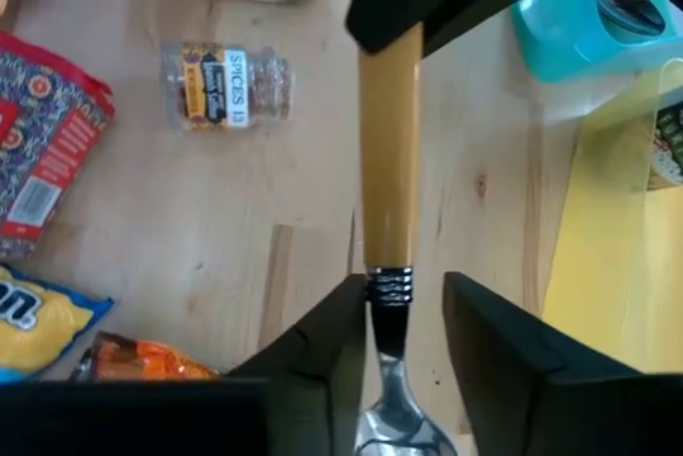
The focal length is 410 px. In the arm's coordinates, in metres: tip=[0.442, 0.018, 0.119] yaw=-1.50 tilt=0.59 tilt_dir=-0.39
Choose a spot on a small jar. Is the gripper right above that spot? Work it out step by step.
Small jar: at (229, 84)
Going straight down, the gripper lands at: (329, 295)
Error right in the image ≈ -0.055 m
Error up in the image ≈ 0.094 m
Image right, in the arm's axes = (cos(yaw), sin(yaw)) = (cos(-1.50), sin(-1.50)) = (0.071, -0.997)
Image up, in the arm's axes = (-sin(yaw), cos(yaw)) = (0.997, 0.071)
Move = error right × image right + error up × image up = -0.055 × (0.071, -0.997) + 0.094 × (0.997, 0.071) = (0.090, 0.062) m
Target = tip + move = (0.442, 0.018) + (0.090, 0.062) = (0.532, 0.080) m
Distance to move = √(0.090² + 0.062²) = 0.109 m
Lined up (within 0.02 m)? 0.109 ≥ 0.02, so no
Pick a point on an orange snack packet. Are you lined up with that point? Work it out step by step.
Orange snack packet: at (122, 359)
Going straight down, the gripper lands at: (329, 295)
Error right in the image ≈ -0.094 m
Error up in the image ≈ -0.026 m
Image right, in the arm's axes = (cos(yaw), sin(yaw)) = (cos(-1.50), sin(-1.50)) = (0.071, -0.997)
Image up, in the arm's axes = (-sin(yaw), cos(yaw)) = (0.997, 0.071)
Move = error right × image right + error up × image up = -0.094 × (0.071, -0.997) + (-0.026) × (0.997, 0.071) = (-0.033, 0.092) m
Target = tip + move = (0.442, 0.018) + (-0.033, 0.092) = (0.409, 0.110) m
Distance to move = √((-0.033)² + 0.092²) = 0.098 m
Lined up (within 0.02 m)? 0.098 ≥ 0.02, so no
